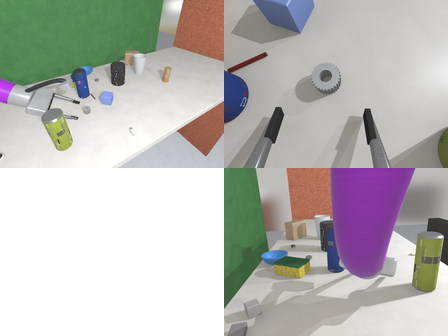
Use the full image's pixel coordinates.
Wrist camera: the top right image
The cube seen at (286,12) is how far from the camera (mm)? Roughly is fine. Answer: about 135 millimetres
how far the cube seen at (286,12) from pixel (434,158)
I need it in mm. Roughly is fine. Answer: about 196 millimetres
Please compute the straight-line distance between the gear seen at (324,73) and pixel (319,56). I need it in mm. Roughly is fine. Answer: about 30 millimetres
